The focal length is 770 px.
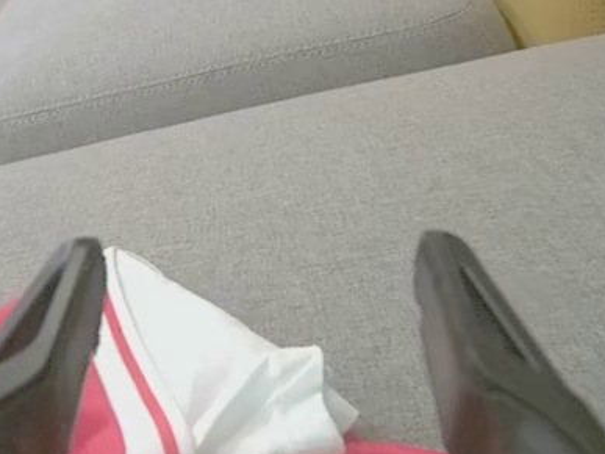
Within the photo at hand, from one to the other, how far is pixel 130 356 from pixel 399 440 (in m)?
0.09

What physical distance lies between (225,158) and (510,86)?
167mm

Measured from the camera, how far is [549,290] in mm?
288

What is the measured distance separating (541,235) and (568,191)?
0.04 meters

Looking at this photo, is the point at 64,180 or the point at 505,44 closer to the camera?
the point at 64,180

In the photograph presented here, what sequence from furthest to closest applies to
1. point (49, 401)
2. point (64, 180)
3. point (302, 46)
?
point (302, 46) > point (64, 180) > point (49, 401)

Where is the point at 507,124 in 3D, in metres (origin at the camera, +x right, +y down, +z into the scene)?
(0.104, -0.052, 0.398)

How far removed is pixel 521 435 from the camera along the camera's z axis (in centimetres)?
7.9

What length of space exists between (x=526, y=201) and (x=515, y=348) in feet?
0.85

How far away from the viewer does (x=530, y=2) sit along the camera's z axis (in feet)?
2.23

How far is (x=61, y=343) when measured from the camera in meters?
0.09

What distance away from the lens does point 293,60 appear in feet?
2.17

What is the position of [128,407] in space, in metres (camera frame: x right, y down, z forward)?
(-0.052, 0.054, 0.228)

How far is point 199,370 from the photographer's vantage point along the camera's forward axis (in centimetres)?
23.6

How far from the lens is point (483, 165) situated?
0.37m

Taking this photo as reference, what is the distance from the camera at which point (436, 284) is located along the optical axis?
0.330 ft

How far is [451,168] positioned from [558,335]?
0.12m

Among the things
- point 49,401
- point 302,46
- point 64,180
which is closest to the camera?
point 49,401

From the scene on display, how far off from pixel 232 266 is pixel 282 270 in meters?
0.02

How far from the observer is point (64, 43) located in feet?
2.37

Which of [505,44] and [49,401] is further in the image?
[505,44]

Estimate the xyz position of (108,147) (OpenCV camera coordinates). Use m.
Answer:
(-0.125, -0.051, 0.488)
